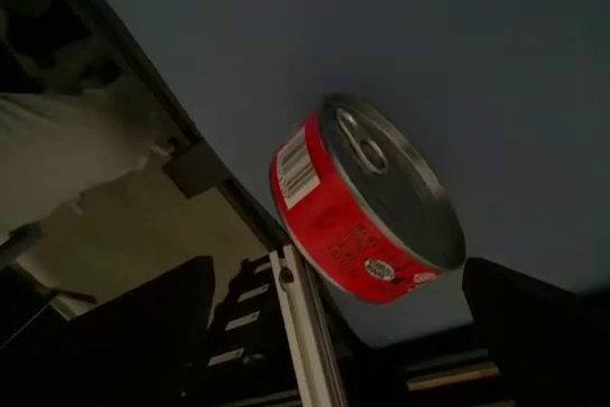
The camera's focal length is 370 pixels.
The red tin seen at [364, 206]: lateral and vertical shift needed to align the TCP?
0.7 centimeters right, 1.5 centimeters up
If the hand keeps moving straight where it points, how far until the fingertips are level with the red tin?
1.2 centimeters
